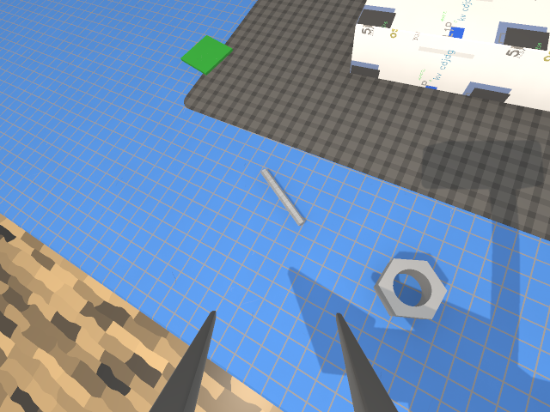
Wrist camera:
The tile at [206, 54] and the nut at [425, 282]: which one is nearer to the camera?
the nut
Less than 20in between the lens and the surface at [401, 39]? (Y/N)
Y
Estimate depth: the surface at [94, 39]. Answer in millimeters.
around 386mm
